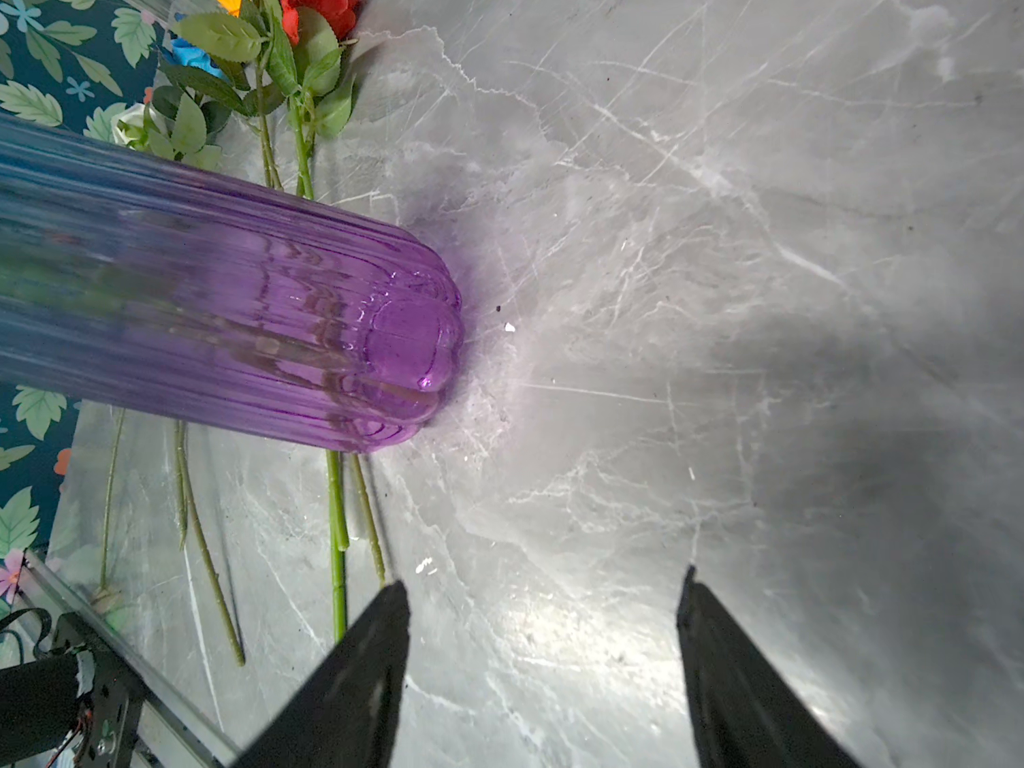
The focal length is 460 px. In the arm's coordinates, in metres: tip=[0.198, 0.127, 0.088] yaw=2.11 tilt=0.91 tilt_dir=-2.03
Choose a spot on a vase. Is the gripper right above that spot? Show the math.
Vase: pixel (280, 319)
Where the gripper would land: (666, 552)
Error right in the image: about -0.112 m
Error up in the image: about 0.078 m
Image right, in the arm's axes = (cos(yaw), sin(yaw)) = (cos(2.11), sin(2.11)) = (-0.513, 0.858)
Image up, in the arm's axes = (-sin(yaw), cos(yaw)) = (-0.858, -0.513)
Move = error right * image right + error up * image up = -0.112 * (-0.513, 0.858) + 0.078 * (-0.858, -0.513) = (-0.009, -0.136) m
Goal = tip + move = (0.198, 0.127) + (-0.009, -0.136) = (0.189, -0.009) m
Length of the move = sqrt((-0.009)^2 + (-0.136)^2) = 0.136 m
Lined up (within 0.02 m)? 0.136 >= 0.02, so no
